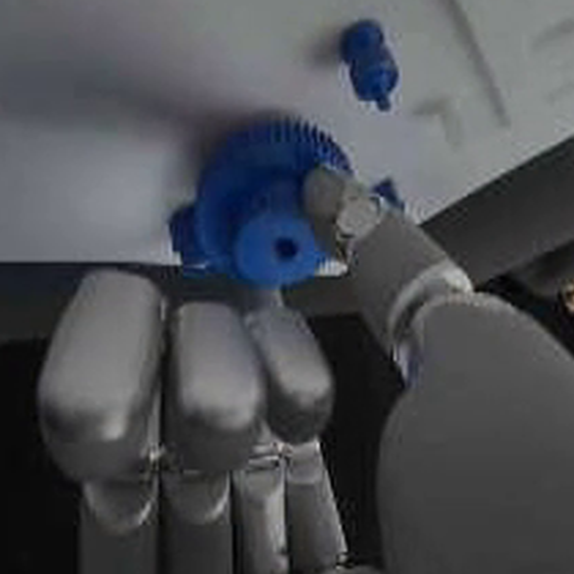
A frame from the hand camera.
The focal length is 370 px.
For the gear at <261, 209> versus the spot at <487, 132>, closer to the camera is the gear at <261, 209>.
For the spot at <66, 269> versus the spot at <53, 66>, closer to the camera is the spot at <53, 66>.
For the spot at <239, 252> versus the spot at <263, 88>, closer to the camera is the spot at <263, 88>.
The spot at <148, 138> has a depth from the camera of 11.3 cm.
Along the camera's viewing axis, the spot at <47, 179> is 10.9 cm out.
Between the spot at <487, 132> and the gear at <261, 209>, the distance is 11.8 cm.
